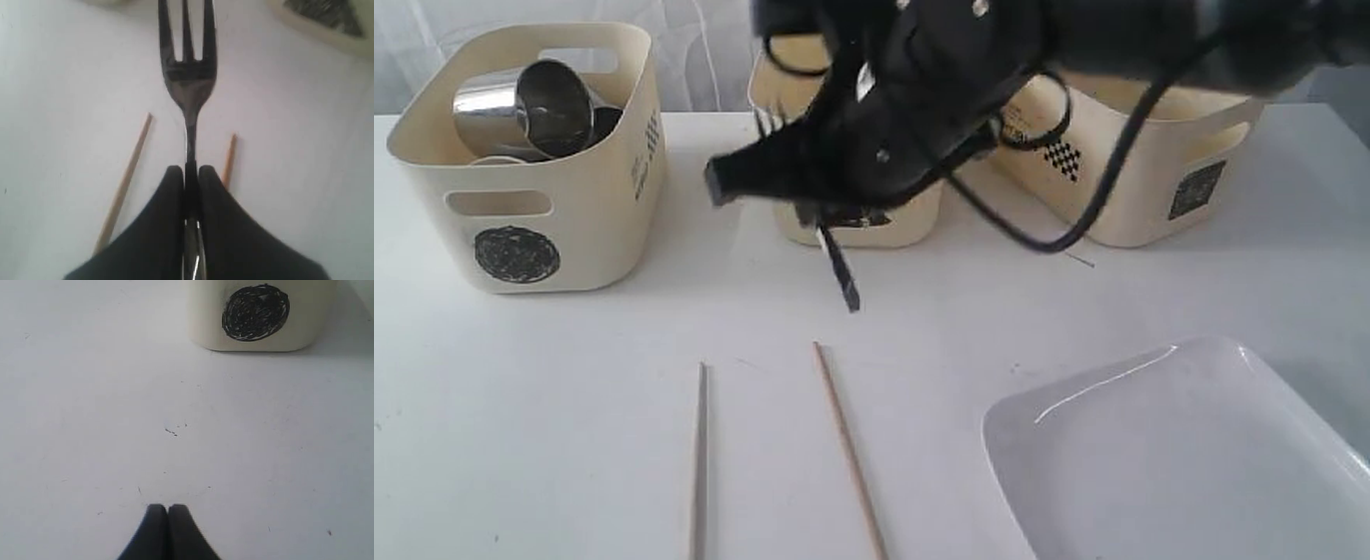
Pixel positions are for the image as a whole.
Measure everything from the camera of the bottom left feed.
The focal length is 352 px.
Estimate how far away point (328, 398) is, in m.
0.348
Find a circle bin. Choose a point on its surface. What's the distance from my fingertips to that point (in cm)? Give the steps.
Where the fingertips would meet: pixel (167, 530), depth: about 12.0 cm
Circle bin: pixel (257, 312), depth: about 36.0 cm
Ahead = object depth - fingertip depth = 36.0 - 12.0 = 24.0 cm
Right of the fingertips: about 9.5 cm
Down from the fingertips: about -15.8 cm
Total distance = sqrt(ahead^2 + right^2 + down^2) = sqrt(24.0^2 + 9.5^2 + (-15.8)^2) = 30.3 cm
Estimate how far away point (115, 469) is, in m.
0.291
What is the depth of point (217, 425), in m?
0.326
